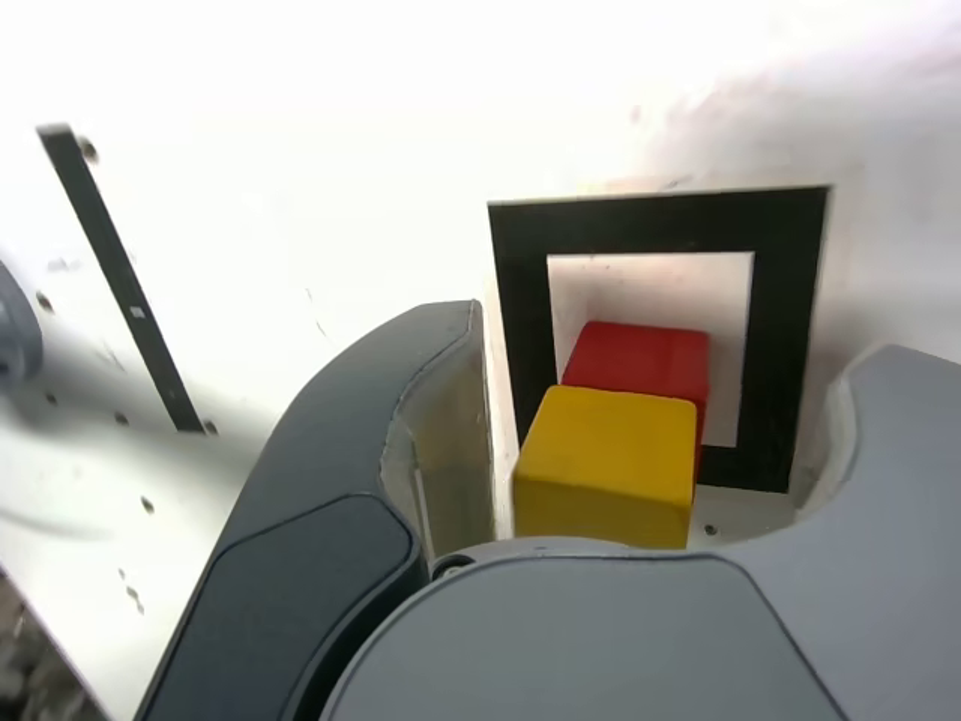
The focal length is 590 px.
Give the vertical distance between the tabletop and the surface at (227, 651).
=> 15.4 centimeters
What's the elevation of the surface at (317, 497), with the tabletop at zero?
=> 13.3 centimeters
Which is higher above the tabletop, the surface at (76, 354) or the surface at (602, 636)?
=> the surface at (602, 636)
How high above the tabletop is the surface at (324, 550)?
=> 14.0 centimeters
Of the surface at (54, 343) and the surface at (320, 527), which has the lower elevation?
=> the surface at (54, 343)
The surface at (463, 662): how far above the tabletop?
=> 15.0 centimeters
